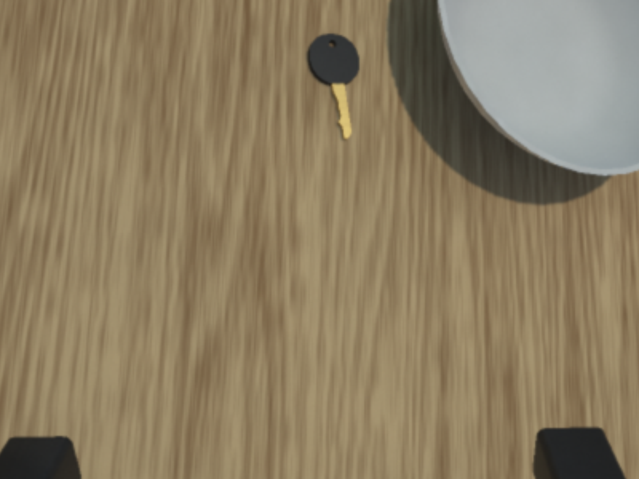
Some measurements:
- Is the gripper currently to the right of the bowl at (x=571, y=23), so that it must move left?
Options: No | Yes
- No
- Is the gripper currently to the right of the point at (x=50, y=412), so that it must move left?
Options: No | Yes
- Yes
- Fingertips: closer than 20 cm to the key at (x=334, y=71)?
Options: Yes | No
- No
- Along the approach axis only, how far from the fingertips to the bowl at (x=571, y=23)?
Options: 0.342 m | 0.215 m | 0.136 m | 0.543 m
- 0.342 m
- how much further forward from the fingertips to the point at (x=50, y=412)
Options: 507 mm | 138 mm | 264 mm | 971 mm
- 138 mm
